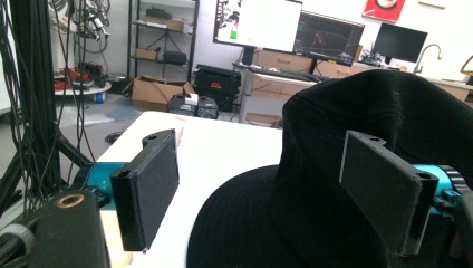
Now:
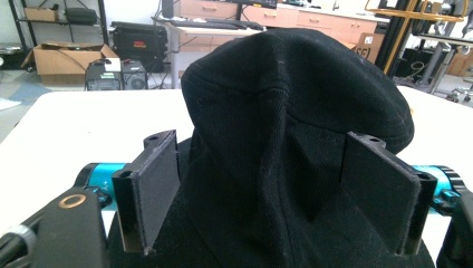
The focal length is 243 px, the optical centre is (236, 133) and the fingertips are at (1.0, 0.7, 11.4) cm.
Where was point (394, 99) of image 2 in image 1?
out of view
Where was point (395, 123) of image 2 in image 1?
out of view
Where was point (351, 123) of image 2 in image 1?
[461, 163]
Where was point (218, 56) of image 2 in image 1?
[328, 86]
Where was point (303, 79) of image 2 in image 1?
[413, 114]
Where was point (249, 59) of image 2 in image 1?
[358, 91]
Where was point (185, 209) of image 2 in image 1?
[272, 219]
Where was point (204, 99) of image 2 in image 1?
[310, 121]
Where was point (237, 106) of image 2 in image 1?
[339, 130]
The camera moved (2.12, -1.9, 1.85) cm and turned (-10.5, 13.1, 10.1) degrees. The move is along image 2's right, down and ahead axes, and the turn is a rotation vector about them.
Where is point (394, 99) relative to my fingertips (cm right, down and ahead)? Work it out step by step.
Same point in image 1: out of view, so can't triangulate
Depth by eye ≈ 11.5 cm
Right of the camera = (x - centre x) · depth / focal length = (394 - 236) · 11.5 / 243 = 7.5 cm
Down from the camera = (y - centre y) · depth / focal length = (99 - 133) · 11.5 / 243 = -1.6 cm
From the fingertips = (right, down, depth) - fingertips = (7.5, -1.6, 11.5) - (1.0, 0.7, 11.4) = (6.5, -2.3, 0.1) cm
Between the fingers? no
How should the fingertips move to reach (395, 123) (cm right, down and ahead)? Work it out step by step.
Same point in image 1: out of view, so can't triangulate
Depth by eye ≈ 10.7 cm
Right of the camera = (x - centre x) · depth / focal length = (395 - 236) · 10.7 / 243 = 7.0 cm
Down from the camera = (y - centre y) · depth / focal length = (123 - 133) · 10.7 / 243 = -0.4 cm
From the fingertips = (right, down, depth) - fingertips = (7.0, -0.4, 10.7) - (1.0, 0.7, 11.4) = (6.0, -1.1, -0.7) cm
Between the fingers? no
